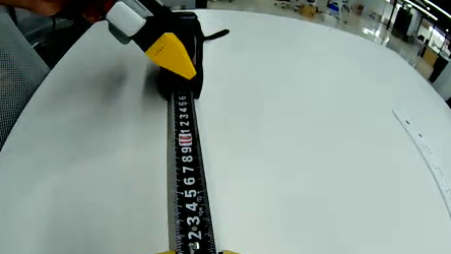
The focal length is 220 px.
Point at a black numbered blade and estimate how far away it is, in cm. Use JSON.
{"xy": [193, 227], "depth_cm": 12.2}
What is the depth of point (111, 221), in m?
0.143
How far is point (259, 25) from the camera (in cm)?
43.4
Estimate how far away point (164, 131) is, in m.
0.202
